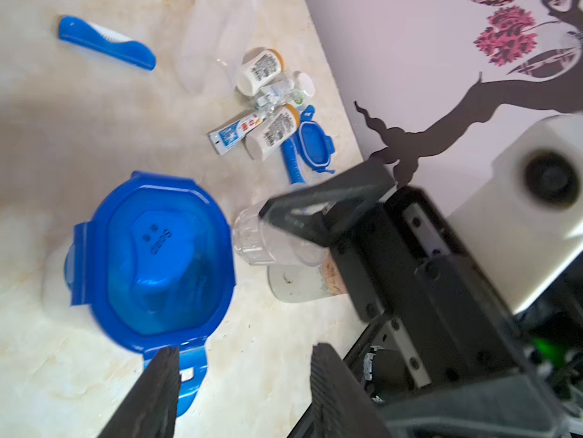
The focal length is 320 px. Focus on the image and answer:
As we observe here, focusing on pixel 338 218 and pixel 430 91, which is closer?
pixel 338 218

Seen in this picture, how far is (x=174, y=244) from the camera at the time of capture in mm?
165

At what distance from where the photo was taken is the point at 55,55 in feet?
0.839

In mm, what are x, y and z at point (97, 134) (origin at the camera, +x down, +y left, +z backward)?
(-76, 187, -276)

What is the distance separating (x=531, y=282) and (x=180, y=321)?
162 mm

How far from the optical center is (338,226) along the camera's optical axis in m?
0.212

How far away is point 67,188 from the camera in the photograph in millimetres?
249

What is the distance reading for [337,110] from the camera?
0.665 meters

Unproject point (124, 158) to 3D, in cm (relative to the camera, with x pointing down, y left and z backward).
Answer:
(-5.7, 16.8, -29.4)

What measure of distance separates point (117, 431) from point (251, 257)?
0.313 meters

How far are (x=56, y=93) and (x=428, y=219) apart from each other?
31.4 cm

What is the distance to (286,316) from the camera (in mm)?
432

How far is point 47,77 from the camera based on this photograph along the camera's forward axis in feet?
0.814

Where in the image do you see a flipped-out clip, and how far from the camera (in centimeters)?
(194, 385), 16.2 centimeters

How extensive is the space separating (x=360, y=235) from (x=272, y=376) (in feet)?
0.810

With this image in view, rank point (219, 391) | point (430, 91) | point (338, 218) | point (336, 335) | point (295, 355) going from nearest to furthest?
point (338, 218) → point (219, 391) → point (295, 355) → point (336, 335) → point (430, 91)

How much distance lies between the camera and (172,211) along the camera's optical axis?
0.166 metres

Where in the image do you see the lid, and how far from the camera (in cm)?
(162, 256), 15.7 cm
